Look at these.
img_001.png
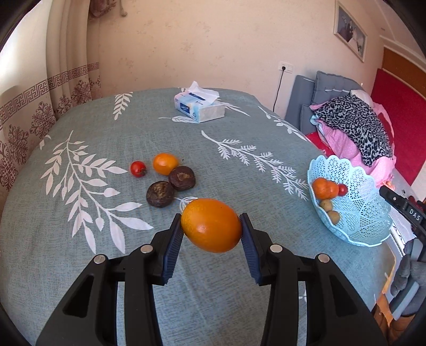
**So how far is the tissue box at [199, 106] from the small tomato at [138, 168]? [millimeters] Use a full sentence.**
The small tomato at [138, 168] lies at a distance from the tissue box at [199, 106] of about 228 millimeters.

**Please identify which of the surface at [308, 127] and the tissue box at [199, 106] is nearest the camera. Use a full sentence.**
For the surface at [308, 127] versus the tissue box at [199, 106], closer to the camera is the tissue box at [199, 106].

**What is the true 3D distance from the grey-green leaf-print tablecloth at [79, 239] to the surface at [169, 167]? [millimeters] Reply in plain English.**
Straight-line distance, the grey-green leaf-print tablecloth at [79, 239] to the surface at [169, 167]: 179 millimeters.

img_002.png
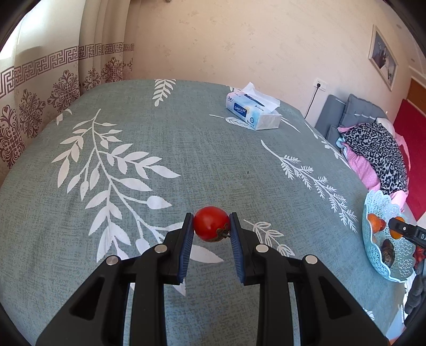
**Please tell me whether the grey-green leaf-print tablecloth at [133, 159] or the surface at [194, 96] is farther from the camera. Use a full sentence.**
Between the grey-green leaf-print tablecloth at [133, 159] and the surface at [194, 96], the object deeper in the scene is the surface at [194, 96].

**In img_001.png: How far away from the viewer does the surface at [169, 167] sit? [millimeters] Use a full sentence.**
The z-distance from the camera to the surface at [169, 167] is 252 millimeters.

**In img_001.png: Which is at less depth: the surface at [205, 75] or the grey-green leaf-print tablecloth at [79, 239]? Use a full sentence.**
Measured from the camera, the closer of the surface at [205, 75] and the grey-green leaf-print tablecloth at [79, 239] is the grey-green leaf-print tablecloth at [79, 239].

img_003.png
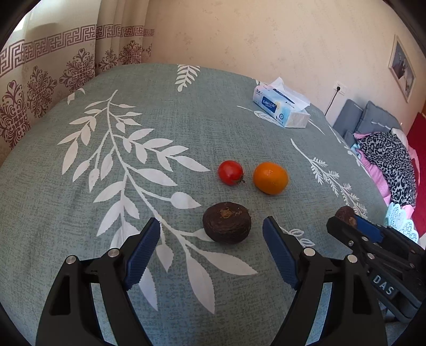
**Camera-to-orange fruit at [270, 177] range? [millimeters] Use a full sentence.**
Relative to the camera, the orange fruit at [270, 177] sits at a depth of 170 millimeters.

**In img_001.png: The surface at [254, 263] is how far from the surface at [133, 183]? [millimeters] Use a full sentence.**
Measured in 3D, the distance from the surface at [133, 183] to the surface at [254, 263] is 231 millimeters.

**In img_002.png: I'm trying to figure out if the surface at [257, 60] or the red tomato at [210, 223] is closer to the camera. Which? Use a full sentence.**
Looking at the surface at [257, 60] and the red tomato at [210, 223], the camera sits closer to the red tomato at [210, 223].

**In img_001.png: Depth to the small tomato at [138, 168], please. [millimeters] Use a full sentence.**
Measured from the camera, the small tomato at [138, 168] is 247 millimeters away.

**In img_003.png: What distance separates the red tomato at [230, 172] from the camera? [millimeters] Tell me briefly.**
The red tomato at [230, 172] sits 172 millimeters from the camera.

